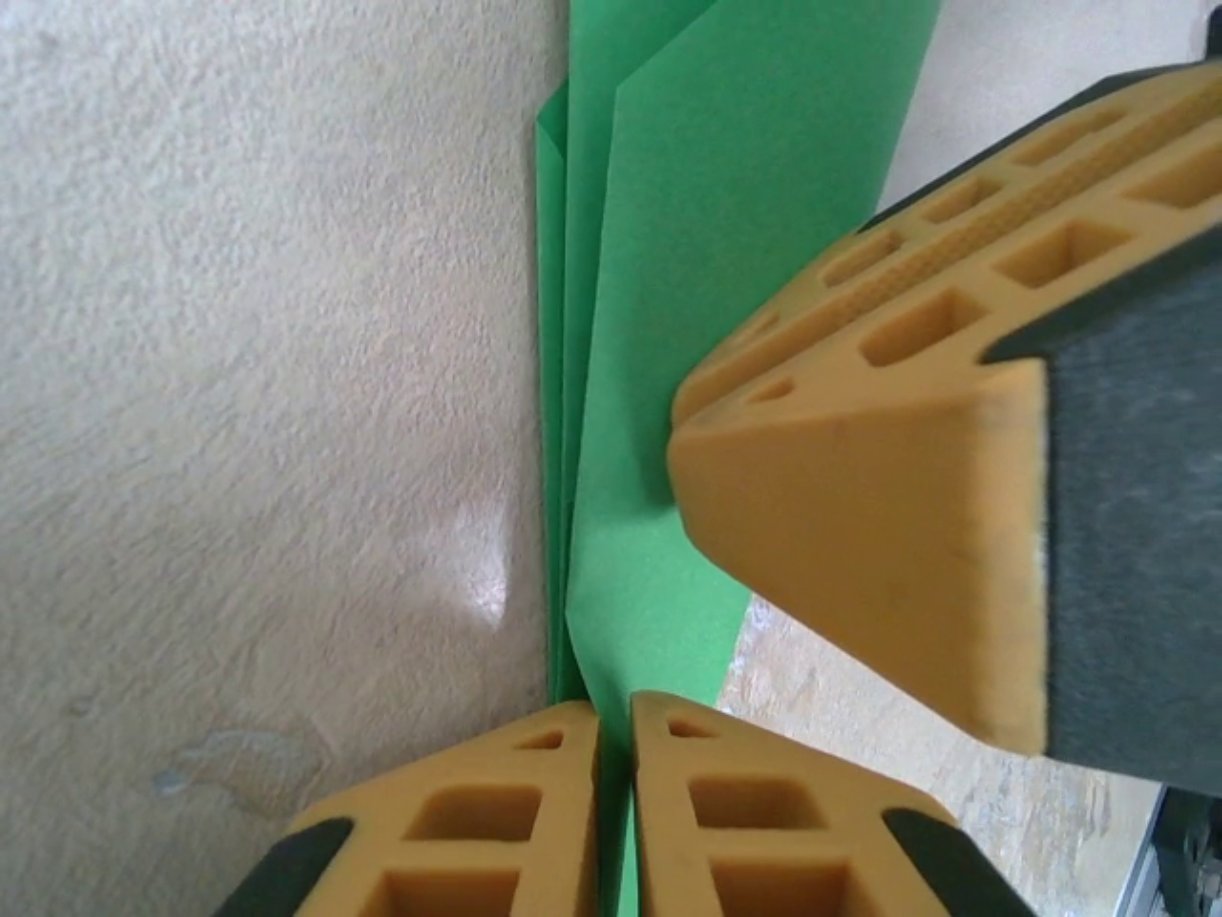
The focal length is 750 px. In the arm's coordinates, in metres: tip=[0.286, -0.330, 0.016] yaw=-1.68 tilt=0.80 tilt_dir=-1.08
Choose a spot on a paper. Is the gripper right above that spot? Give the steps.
Paper: at (736, 123)
Spot straight below the gripper: (591, 716)
Error right in the picture ≈ 0.013 m
Error up in the picture ≈ 0.075 m
Picture right, in the arm's axes = (cos(yaw), sin(yaw)) = (cos(-1.68), sin(-1.68)) = (-0.109, -0.994)
Picture up, in the arm's axes = (-sin(yaw), cos(yaw)) = (0.994, -0.109)
Move = error right × picture right + error up × picture up = 0.013 × (-0.109, -0.994) + 0.075 × (0.994, -0.109) = (0.073, -0.021) m
Goal = tip + move = (0.286, -0.330) + (0.073, -0.021) = (0.359, -0.351) m
Distance to move = √(0.073² + (-0.021)²) = 0.076 m
Lined up (within 0.02 m)? 0.076 ≥ 0.02, so no
